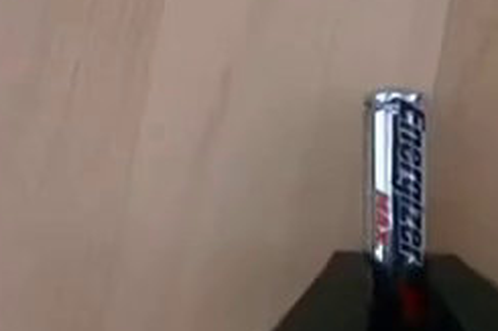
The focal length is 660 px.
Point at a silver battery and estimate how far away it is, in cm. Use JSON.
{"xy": [395, 106], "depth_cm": 8.2}
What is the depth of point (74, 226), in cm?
8.5
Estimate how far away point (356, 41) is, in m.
0.085
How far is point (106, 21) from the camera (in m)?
0.085
